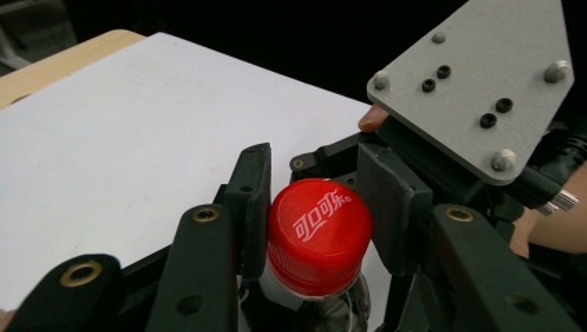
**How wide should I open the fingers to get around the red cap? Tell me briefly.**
3.1 centimeters

